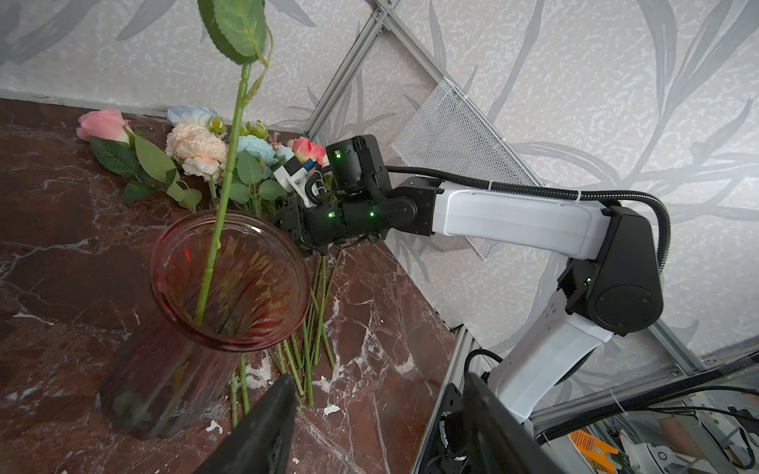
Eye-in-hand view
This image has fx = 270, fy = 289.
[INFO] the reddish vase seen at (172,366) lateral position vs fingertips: 15.0cm to the left.
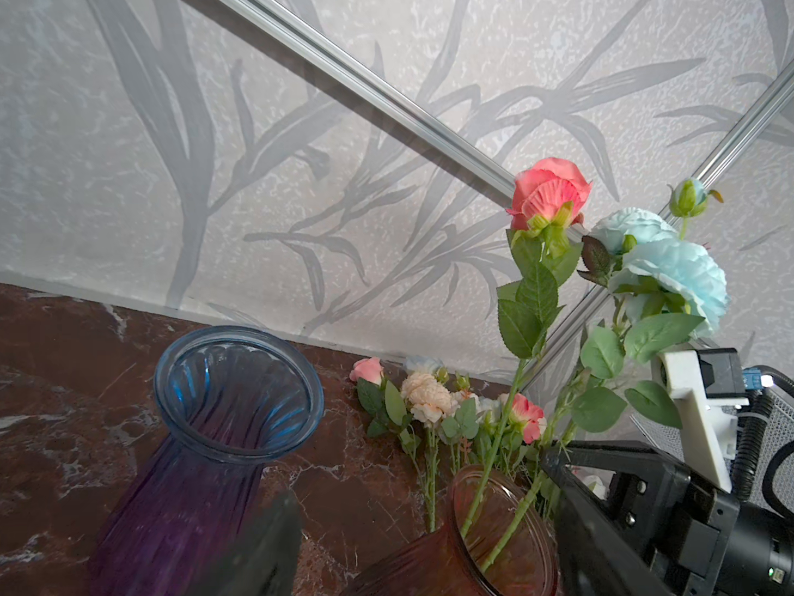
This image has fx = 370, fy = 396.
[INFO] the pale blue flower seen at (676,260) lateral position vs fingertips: 16.7cm to the right.
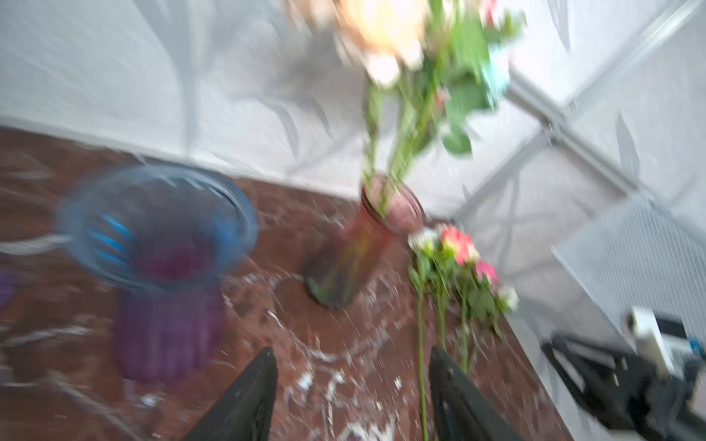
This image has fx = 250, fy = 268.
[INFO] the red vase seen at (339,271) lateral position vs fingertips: 1.9cm to the left.
